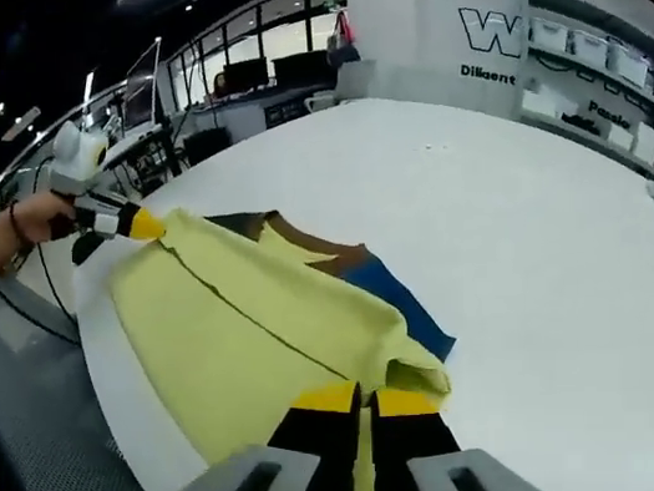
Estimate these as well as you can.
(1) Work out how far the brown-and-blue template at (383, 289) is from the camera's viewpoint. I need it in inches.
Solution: 7.6 inches
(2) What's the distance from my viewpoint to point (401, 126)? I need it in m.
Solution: 0.586 metres
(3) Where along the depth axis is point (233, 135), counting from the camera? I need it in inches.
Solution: 87.4 inches
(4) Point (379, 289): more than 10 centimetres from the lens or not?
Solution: yep
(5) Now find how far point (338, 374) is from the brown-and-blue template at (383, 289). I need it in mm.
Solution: 75 millimetres
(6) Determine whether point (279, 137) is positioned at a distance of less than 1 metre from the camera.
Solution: yep
